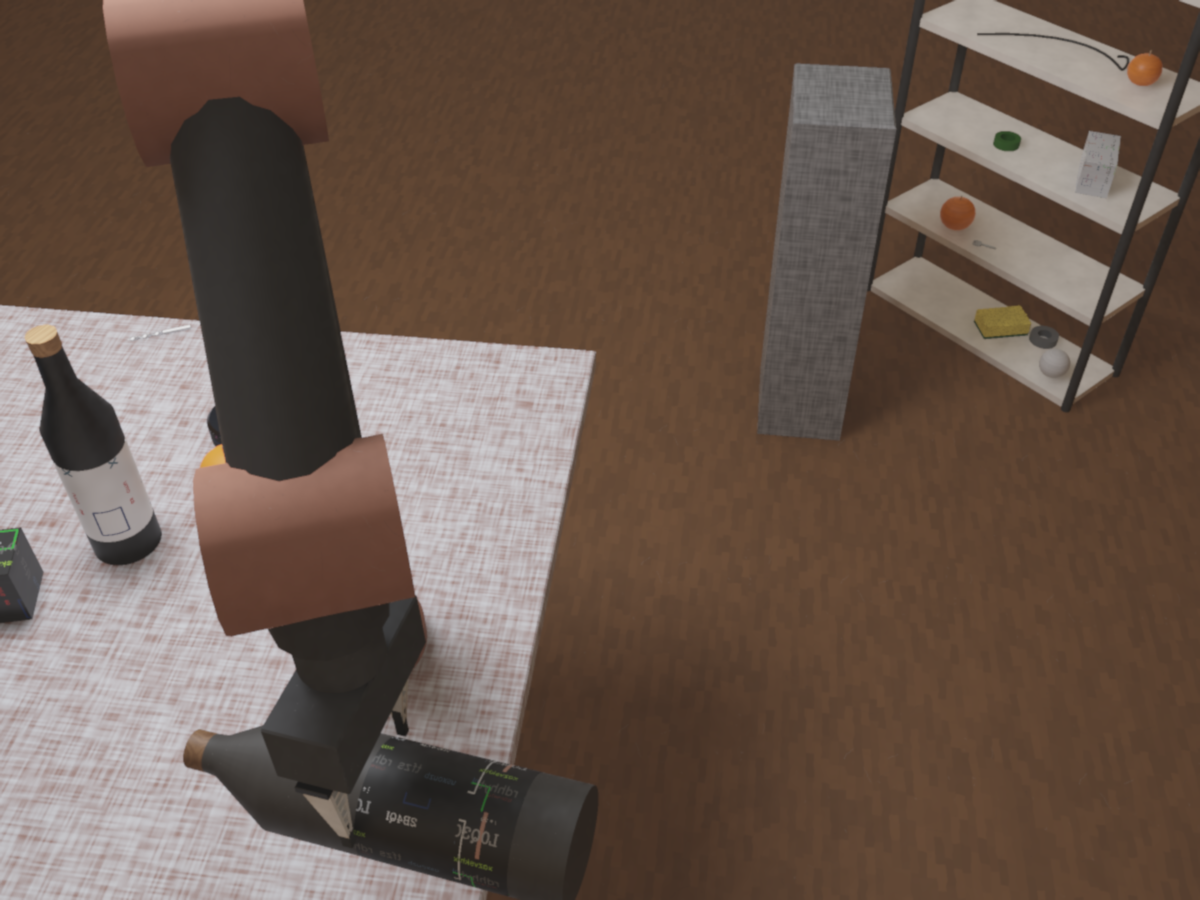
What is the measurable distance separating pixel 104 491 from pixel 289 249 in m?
0.71

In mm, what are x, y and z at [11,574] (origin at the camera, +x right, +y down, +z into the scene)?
(-614, 130, 1244)

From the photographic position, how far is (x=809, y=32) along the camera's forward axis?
13.237ft

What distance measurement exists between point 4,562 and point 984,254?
83.73 inches

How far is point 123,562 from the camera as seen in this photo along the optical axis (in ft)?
4.40

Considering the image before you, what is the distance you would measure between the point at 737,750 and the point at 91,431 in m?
1.24

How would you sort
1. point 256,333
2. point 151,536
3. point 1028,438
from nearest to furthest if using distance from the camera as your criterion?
point 256,333
point 151,536
point 1028,438

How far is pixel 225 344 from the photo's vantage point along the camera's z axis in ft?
2.18

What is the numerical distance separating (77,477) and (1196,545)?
206.7cm

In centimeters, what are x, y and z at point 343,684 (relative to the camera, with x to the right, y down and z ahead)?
(-16.0, 14.6, 74.3)

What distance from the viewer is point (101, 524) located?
4.249 feet

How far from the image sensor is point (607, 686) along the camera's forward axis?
2.13 metres

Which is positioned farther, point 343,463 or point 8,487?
point 8,487

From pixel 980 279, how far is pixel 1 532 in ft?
7.93

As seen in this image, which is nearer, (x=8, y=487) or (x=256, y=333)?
(x=256, y=333)

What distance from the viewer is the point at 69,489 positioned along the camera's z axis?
1265mm

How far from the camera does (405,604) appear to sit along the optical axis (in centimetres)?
80.3

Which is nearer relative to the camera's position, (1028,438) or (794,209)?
(794,209)

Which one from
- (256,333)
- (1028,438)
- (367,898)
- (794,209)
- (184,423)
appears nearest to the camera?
(256,333)

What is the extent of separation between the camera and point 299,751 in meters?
0.74

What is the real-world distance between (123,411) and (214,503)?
976 millimetres

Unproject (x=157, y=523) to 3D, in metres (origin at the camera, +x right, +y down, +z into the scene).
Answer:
(-0.506, 0.084, 1.362)

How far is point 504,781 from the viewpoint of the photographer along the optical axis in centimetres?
84.0
